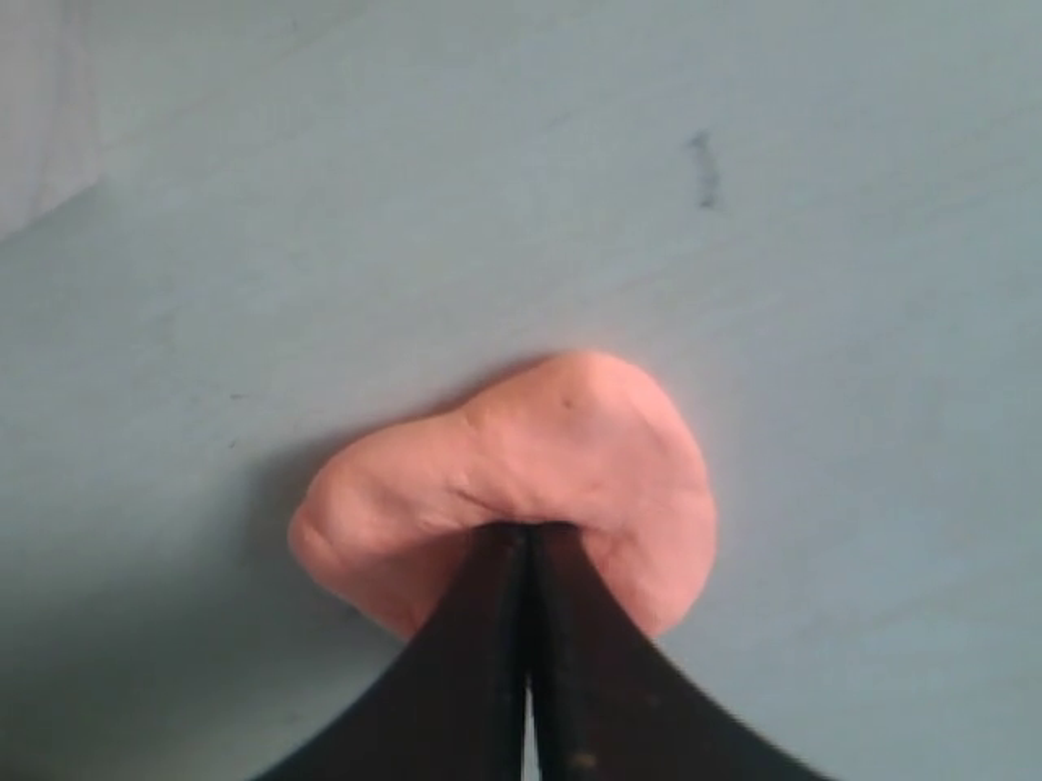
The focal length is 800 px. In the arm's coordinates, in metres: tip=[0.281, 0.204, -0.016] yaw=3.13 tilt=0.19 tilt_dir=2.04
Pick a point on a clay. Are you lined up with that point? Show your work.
Clay: pixel (577, 440)
Spot straight below the gripper: (520, 521)
Gap right in the image ≈ 0.007 m
Gap up in the image ≈ 0.023 m
Image right, in the arm's axes = (cos(yaw), sin(yaw)) = (cos(3.13), sin(3.13)) = (-1.000, 0.012)
Image up, in the arm's axes = (-sin(yaw), cos(yaw)) = (-0.012, -1.000)
Move = gap right × image right + gap up × image up = 0.007 × (-1.000, 0.012) + 0.023 × (-0.012, -1.000) = (-0.007, -0.023) m
Target = tip + move = (0.281, 0.204) + (-0.007, -0.023) = (0.274, 0.181) m
Length of the move = √((-0.007)² + (-0.023)²) = 0.024 m
Lined up (within 0.02 m)? 0.024 ≥ 0.02, so no
